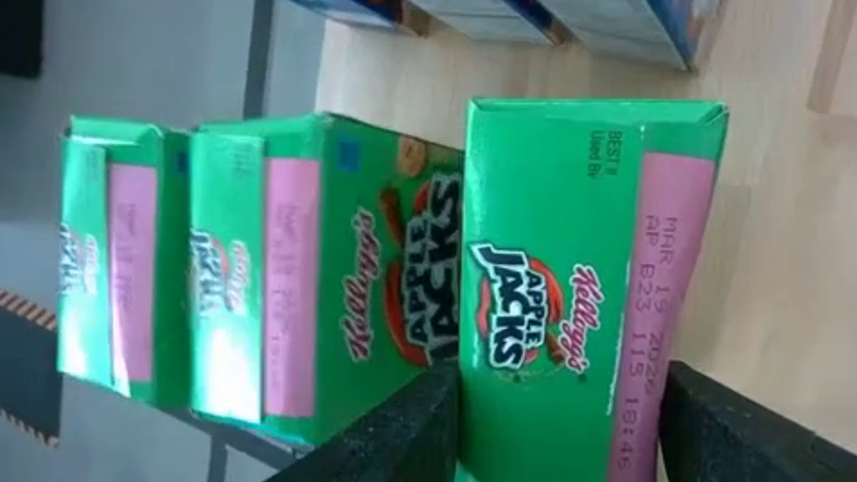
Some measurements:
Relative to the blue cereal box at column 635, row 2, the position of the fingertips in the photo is lower.
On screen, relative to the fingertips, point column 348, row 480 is lower.
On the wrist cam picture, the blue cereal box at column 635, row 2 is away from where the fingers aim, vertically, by 7.1 centimeters up.
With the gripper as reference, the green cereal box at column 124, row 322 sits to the left.
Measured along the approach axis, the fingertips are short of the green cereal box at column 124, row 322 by 3.7 centimeters.
